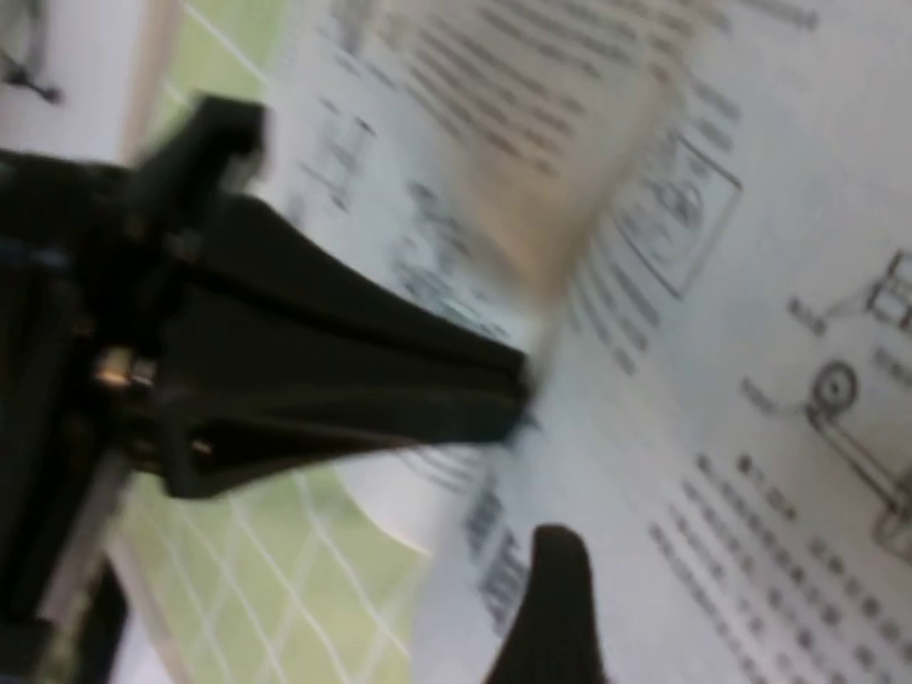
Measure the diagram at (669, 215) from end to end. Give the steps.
True size: about 2.5 cm
Opposite edges: (643, 260), (706, 155)
Apparent size = sqrt((706 - 643)^2 + (260 - 155)^2) = 122 px
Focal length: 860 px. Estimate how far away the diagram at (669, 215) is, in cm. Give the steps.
Distance from the camera = focal length * true size / apparent size = 860 * 2.5 / 122 = 17.6 cm
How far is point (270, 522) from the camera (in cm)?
36.6
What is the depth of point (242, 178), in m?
0.22
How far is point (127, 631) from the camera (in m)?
0.50
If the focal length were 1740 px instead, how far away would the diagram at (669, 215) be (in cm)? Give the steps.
Distance from the camera = focal length * true size / apparent size = 1740 * 2.5 / 122 = 35.7 cm
